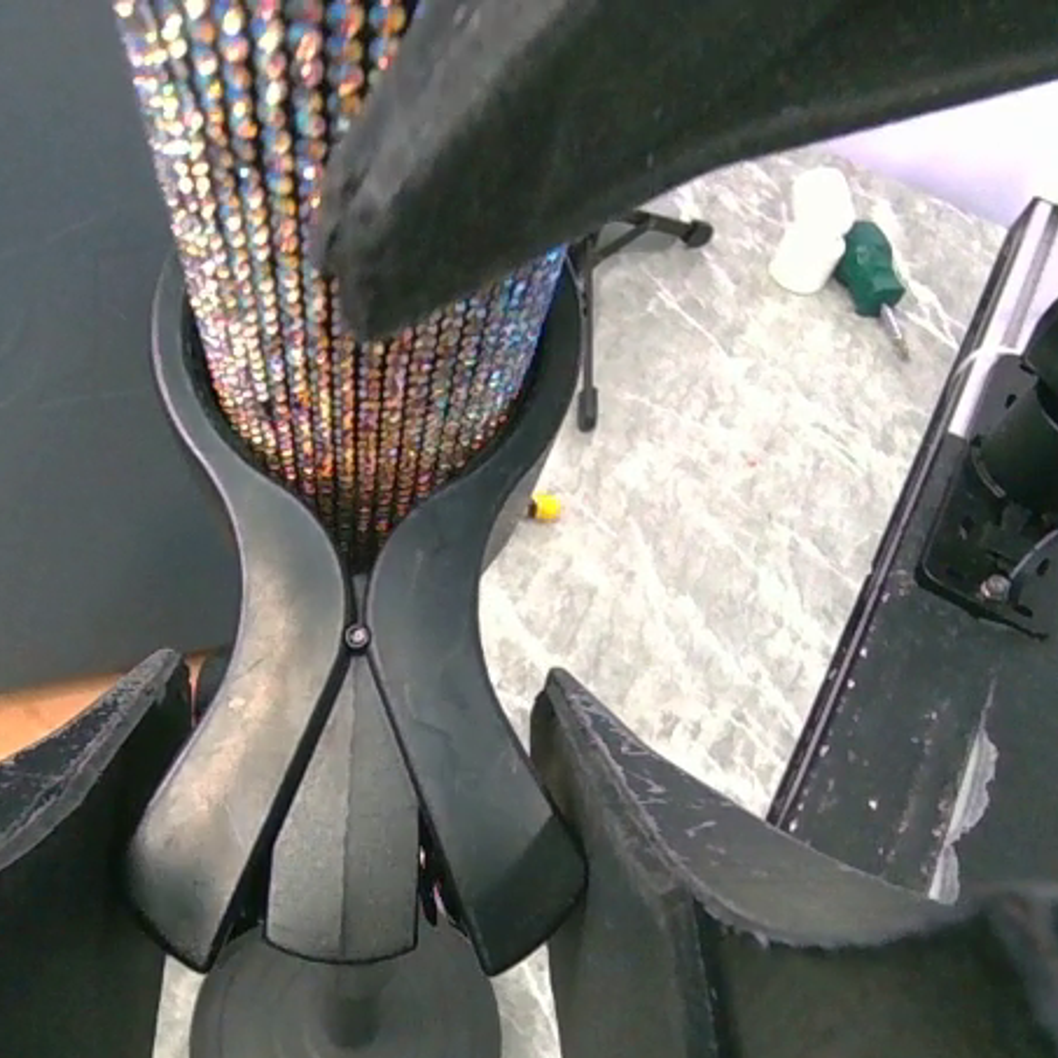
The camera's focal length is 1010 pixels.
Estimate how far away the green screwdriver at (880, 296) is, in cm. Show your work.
Physical span ≈ 8.3 cm
Edges: (848, 230), (907, 350)
Span in pixels = √((907 - 848)² + (350 - 230)²) = 134 px
Depth = focal length · physical span / span in pixels = 1010 · 8.3 / 134 = 62.6 cm
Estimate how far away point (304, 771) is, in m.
0.109
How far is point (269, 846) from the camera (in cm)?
10.7
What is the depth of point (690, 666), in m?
0.477
